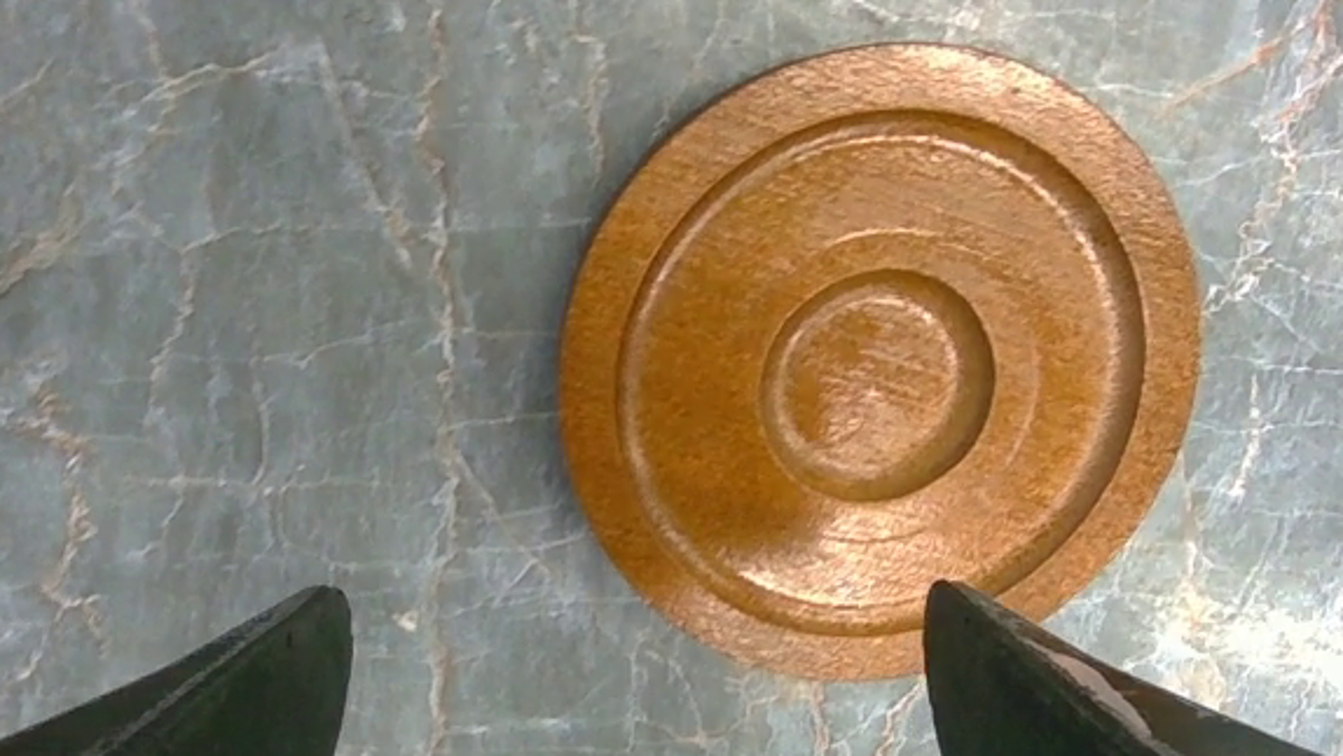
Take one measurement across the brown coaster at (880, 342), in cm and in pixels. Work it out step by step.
Physical size ≈ 11.0 cm
Opposite edges: (577, 493), (1178, 221)
Size in pixels = √((1178 − 577)² + (493 − 221)²) = 660 px
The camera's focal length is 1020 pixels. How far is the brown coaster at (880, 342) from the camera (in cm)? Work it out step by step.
Distance = focal length × physical size ÷ size in pixels = 1020 × 11.0 ÷ 660 = 17.0 cm
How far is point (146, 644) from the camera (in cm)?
18.6
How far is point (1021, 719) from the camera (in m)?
0.111
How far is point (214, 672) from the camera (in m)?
0.107
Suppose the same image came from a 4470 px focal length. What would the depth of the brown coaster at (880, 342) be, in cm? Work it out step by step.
Distance = focal length × physical size ÷ size in pixels = 4470 × 11.0 ÷ 660 = 74.5 cm
